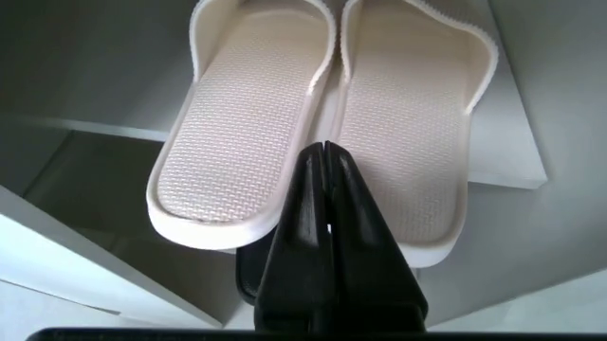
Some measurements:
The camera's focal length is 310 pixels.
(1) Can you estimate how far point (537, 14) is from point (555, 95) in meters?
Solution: 0.053 meters
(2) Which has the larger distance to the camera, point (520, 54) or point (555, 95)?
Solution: point (520, 54)
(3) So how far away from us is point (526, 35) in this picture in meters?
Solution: 0.190 meters
